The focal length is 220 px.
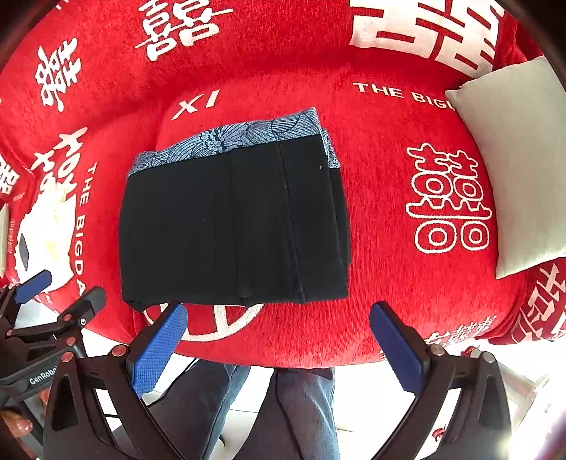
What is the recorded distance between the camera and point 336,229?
0.182 metres

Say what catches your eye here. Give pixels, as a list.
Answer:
- pale grey cushion [520, 159]

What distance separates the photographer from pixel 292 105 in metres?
0.279

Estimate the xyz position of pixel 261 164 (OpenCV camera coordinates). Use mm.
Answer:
(-16, -68, 190)

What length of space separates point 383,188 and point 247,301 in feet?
0.676

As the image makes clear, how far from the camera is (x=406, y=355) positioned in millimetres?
68

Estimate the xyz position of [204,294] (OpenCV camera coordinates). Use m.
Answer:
(-0.067, 0.049, 0.183)

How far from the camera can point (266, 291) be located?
181 mm

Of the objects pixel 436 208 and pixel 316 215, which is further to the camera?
pixel 436 208

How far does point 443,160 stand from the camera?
0.239 metres

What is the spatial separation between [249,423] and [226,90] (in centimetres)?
110.7

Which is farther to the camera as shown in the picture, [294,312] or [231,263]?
[294,312]

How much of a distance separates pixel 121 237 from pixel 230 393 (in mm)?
446

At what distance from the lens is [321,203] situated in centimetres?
18.2

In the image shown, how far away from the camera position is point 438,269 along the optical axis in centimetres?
22.5

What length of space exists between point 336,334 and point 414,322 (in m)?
0.105

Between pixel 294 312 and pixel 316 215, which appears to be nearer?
pixel 316 215

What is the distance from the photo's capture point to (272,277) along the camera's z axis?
0.180 m
